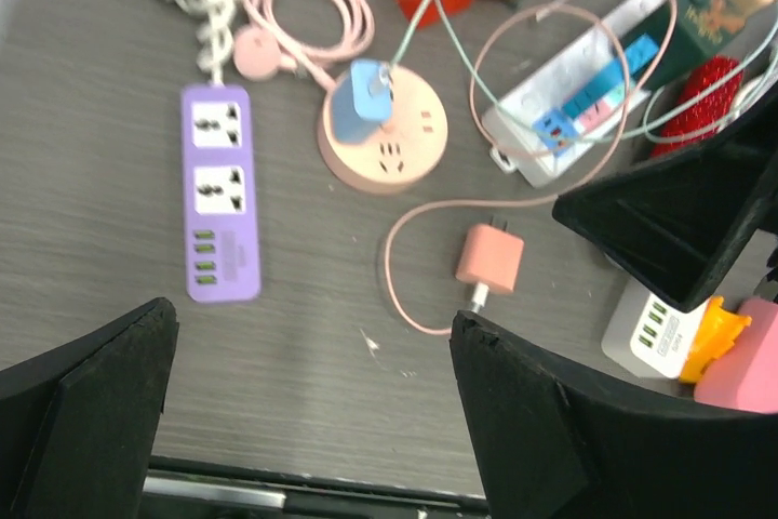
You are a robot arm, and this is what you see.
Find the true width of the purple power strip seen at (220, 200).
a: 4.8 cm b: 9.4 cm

a

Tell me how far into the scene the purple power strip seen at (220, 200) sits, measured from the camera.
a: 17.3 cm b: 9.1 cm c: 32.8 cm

c

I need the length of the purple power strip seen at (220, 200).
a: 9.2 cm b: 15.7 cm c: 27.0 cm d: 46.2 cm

b

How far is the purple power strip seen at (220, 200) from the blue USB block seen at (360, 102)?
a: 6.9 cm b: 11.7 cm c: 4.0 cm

b

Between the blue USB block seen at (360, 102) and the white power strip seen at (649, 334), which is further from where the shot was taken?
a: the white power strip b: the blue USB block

a

